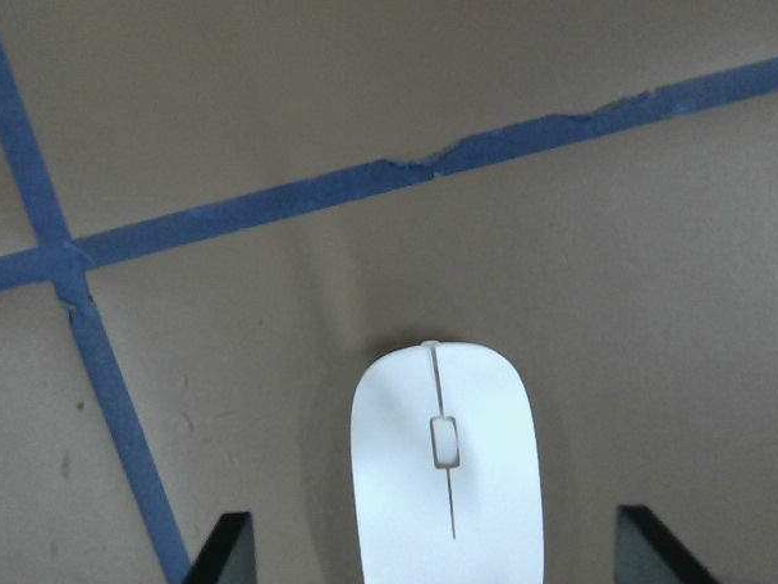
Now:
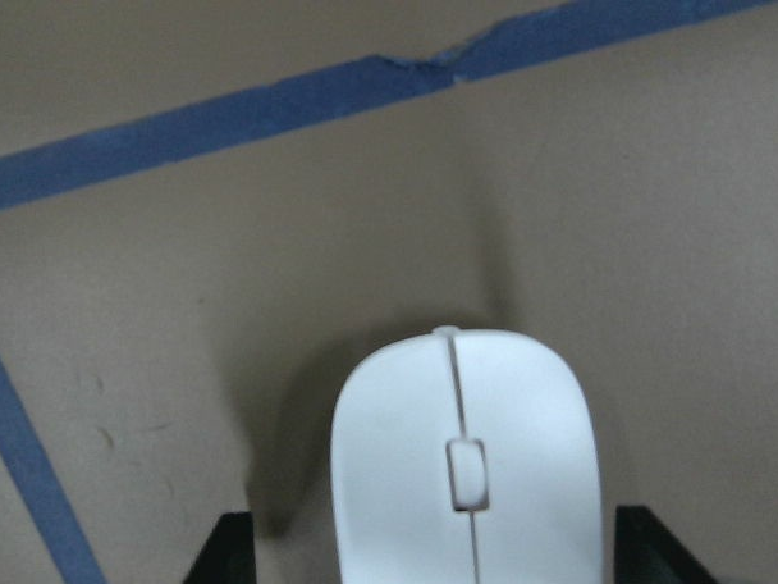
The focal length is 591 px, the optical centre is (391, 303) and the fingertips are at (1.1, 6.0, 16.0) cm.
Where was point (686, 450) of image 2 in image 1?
[606, 432]
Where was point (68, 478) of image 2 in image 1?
[158, 451]
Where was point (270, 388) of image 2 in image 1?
[307, 384]
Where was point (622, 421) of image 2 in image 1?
[558, 410]
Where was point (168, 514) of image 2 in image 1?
[228, 479]
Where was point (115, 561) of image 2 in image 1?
[187, 516]
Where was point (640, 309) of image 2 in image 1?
[567, 329]
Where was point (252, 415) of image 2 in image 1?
[293, 404]
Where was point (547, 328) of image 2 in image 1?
[502, 342]
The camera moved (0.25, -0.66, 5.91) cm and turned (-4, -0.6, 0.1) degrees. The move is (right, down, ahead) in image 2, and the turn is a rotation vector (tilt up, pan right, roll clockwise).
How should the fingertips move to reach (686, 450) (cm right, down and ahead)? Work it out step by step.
Match in image 1: (606, 432)
Lens distortion: small
Corrected for the turn = (606, 432) rotated by (4, 0.6, -0.1) degrees = (610, 389)
Shift in x = 610 − 686 = -76 px
Pixels from centre = 610 − 391 = 219 px
Depth = (focal length × move right − pixels from centre × move ahead) ÷ shift = (591 × 0.25 − 219 × 5.91) ÷ (-76) = (147.75 − 1294.29) ÷ (-76) = -1146.54 ÷ (-76) = 15.1 cm
Right of the camera = (x − centre x) × depth ÷ focal length = (686 − 391) × 15.1 ÷ 591 = 7.5 cm
Down from the camera = (y − centre y) × depth ÷ focal length = (450 − 303) × 15.1 ÷ 591 = 3.8 cm
From the fingertips = (right, down, depth) − fingertips = (7.5, 3.8, 15.1) − (1.1, 6.0, 16.0) = (6.4, -2.2, -0.9) cm
If I closed now, would that point be between the fingertips? no
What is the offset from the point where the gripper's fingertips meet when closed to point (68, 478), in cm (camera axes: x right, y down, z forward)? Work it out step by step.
Match in image 1: (158, 451)
Lens distortion: small
Corrected for the turn = (158, 451) rotated by (4, 0.6, -0.1) degrees = (169, 408)
Shift in x = 169 − 68 = 101 px
Pixels from centre = 169 − 391 = -222 px
Depth = (focal length × move right − pixels from centre × move ahead) ÷ shift = (591 × 0.25 − (-222) × 5.91) ÷ 101 = (147.75 − (-1312.02)) ÷ 101 = 1459.77 ÷ 101 = 14.5 cm
Right of the camera = (x − centre x) × depth ÷ focal length = (68 − 391) × 14.5 ÷ 591 = -7.9 cm
Down from the camera = (y − centre y) × depth ÷ focal length = (478 − 303) × 14.5 ÷ 591 = 4.3 cm
From the fingertips = (right, down, depth) − fingertips = (-7.9, 4.3, 14.5) − (1.1, 6.0, 16.0) = (-9.0, -1.7, -1.5) cm
If I closed now, would that point be between the fingertips? no
